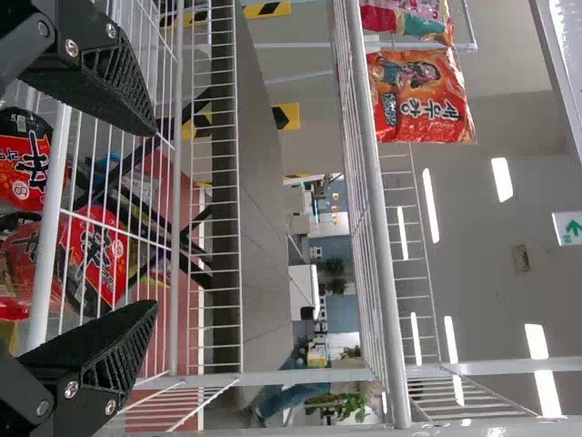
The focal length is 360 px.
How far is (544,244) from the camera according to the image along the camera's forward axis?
2225mm

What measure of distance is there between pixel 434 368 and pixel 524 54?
5.712 feet

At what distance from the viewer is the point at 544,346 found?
2.14 metres

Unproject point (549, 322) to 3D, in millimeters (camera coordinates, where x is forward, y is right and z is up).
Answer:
(2146, 1540, -645)

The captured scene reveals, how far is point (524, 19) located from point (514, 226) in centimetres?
119.4

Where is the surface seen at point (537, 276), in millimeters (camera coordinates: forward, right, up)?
(2206, 1509, -373)

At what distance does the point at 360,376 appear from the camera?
480mm

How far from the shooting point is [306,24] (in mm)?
1820

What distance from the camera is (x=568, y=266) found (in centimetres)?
212.0

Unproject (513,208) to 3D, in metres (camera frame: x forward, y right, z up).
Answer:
(2.280, 1.399, 0.054)

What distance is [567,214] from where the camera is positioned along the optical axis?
7.126 ft

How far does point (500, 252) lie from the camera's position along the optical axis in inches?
88.68

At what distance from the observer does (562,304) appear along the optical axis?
2.13 m

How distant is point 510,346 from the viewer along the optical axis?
2.17 meters
